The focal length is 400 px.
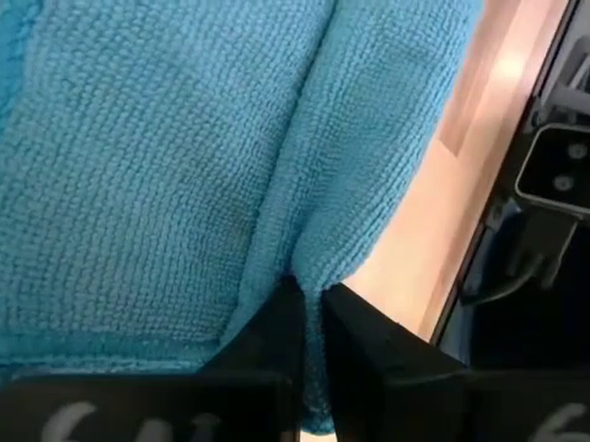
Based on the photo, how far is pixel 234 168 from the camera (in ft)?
0.349

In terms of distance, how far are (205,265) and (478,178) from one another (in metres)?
0.181

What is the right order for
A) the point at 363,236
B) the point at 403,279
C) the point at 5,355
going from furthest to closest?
the point at 403,279
the point at 363,236
the point at 5,355

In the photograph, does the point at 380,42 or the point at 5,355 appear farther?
the point at 380,42

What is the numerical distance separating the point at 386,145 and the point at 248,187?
3.9 cm

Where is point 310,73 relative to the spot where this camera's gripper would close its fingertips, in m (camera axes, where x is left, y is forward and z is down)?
(-0.001, 0.007, -0.063)

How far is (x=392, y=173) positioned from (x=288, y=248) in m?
0.035

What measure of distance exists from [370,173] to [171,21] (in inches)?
2.41

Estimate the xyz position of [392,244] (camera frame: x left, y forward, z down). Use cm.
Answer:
(-4.5, 18.6, 1.1)

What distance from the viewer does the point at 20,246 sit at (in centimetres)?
7.5

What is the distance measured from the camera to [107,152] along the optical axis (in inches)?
3.28

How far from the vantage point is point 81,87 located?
7.8 cm

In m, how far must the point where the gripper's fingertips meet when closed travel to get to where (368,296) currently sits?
0.079

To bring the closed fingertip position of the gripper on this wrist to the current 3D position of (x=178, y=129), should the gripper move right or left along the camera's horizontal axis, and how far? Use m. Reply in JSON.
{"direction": "left", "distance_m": 0.031}

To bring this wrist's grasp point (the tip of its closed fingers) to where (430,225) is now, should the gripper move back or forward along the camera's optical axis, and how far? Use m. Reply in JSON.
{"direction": "forward", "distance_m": 0.097}

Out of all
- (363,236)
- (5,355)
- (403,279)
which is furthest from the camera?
(403,279)

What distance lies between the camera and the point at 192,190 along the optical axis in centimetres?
10.0

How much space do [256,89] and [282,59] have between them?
12 mm

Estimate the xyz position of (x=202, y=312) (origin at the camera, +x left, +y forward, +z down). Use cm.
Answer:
(2.5, 10.7, 2.5)

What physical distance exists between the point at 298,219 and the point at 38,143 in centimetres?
6.5

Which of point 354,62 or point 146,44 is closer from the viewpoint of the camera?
point 146,44

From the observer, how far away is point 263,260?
0.363ft

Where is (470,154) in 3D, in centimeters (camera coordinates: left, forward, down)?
(-9.2, 21.5, -3.5)

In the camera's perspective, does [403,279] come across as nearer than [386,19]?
No

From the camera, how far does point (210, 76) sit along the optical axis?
3.83 inches

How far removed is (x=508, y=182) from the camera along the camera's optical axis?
236 mm

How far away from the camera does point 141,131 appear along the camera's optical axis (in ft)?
0.288
